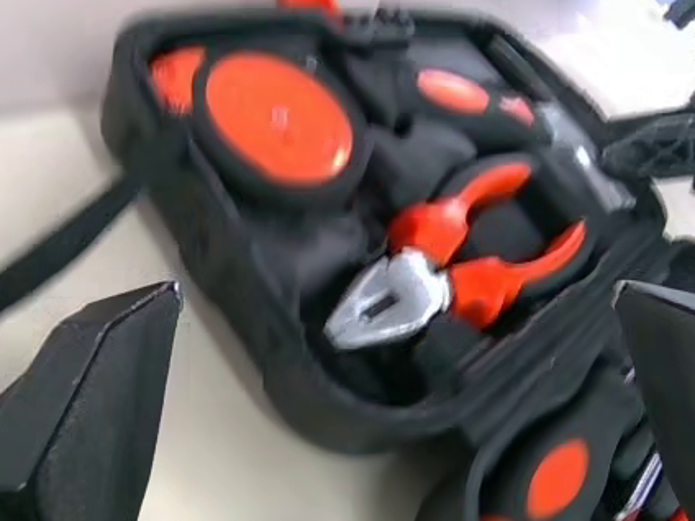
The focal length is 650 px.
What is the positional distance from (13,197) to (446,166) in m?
0.138

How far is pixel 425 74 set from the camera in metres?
0.254

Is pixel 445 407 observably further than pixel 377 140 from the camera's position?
No

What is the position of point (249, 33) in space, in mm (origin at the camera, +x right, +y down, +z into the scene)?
(-30, -71, 203)

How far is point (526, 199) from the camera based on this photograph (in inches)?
10.28

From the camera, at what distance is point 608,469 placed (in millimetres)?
180

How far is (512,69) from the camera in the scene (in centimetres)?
32.6

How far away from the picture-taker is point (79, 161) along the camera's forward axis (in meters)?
0.171

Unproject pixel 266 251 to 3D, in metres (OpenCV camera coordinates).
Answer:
(-0.019, -0.002, 0.156)

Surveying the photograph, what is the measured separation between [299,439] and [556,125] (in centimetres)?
21.7

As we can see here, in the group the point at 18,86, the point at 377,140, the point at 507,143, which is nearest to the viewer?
the point at 18,86

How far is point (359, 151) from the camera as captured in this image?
0.191 m

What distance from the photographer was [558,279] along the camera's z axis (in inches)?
8.67

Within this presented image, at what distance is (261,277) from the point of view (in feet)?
0.490

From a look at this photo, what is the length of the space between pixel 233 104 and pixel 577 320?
127mm

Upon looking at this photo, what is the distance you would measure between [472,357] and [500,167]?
0.095 m

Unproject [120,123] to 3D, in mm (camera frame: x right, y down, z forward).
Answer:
(-58, -35, 165)

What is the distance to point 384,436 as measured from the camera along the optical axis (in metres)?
0.152

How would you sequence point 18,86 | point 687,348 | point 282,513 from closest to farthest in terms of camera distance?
point 687,348, point 282,513, point 18,86

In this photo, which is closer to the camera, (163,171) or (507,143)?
(163,171)

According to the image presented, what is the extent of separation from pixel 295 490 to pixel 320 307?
1.74 inches

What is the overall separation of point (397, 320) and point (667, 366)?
89mm

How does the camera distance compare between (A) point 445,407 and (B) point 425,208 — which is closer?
(A) point 445,407
